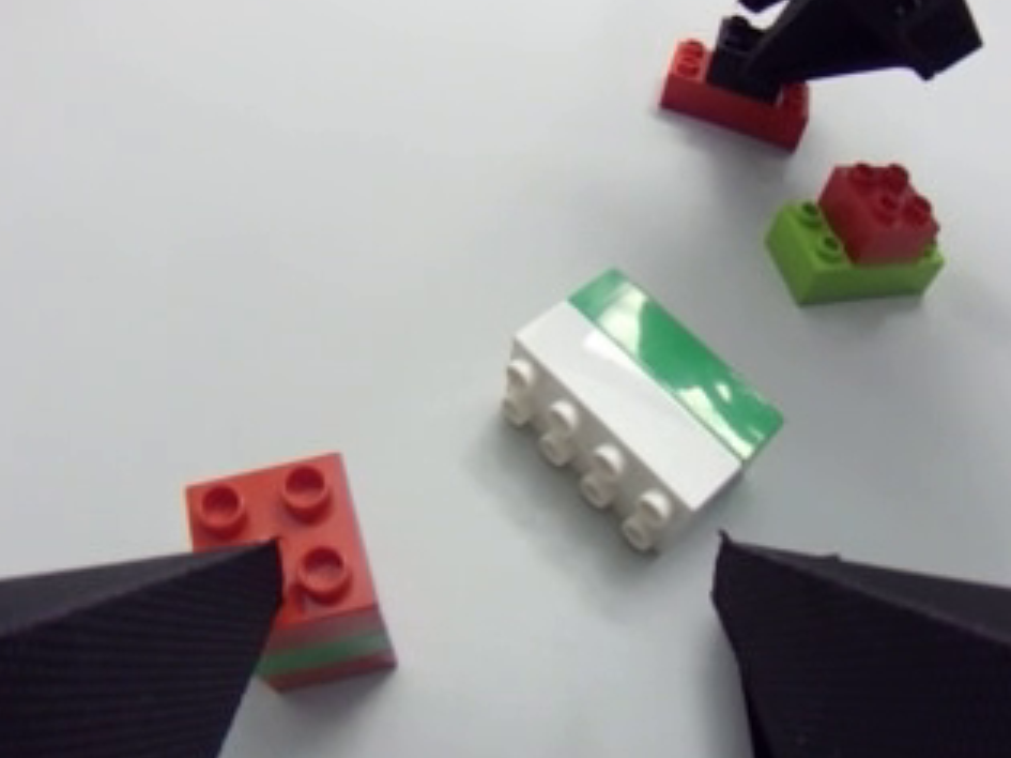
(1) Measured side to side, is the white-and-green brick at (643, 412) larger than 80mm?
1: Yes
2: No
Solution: 2
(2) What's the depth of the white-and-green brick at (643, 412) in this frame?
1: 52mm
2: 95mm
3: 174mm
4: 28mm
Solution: 3
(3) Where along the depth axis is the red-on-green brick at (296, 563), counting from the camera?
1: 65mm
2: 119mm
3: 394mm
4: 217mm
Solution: 2
